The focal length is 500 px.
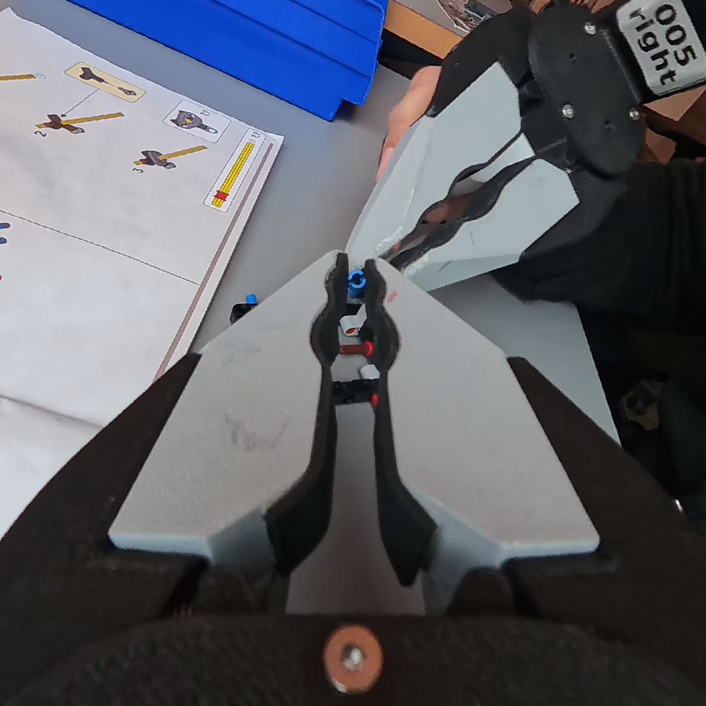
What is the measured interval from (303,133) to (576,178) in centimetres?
26.0

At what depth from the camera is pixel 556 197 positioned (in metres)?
0.186

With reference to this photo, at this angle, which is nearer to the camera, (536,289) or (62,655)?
(62,655)

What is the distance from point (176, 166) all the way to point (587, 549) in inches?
11.57

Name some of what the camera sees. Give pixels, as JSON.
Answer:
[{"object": "small blue pin", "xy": [356, 280]}]

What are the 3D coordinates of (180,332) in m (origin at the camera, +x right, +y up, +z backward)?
(-0.074, 0.011, -0.218)

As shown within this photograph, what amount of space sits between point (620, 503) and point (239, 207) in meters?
0.264

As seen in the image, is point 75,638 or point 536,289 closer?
point 75,638

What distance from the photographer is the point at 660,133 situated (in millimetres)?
1388

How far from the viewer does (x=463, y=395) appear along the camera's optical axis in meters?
0.088

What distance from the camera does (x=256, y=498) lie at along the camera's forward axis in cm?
7.2

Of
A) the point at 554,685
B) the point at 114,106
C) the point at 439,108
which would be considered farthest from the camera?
the point at 114,106

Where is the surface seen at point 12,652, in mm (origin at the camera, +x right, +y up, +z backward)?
(-36, -31, -58)

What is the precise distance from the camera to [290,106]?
409 millimetres

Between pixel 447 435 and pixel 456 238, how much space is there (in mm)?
101

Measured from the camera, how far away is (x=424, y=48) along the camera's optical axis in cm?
56.6

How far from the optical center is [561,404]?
86 millimetres

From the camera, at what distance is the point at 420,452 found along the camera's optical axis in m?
0.078
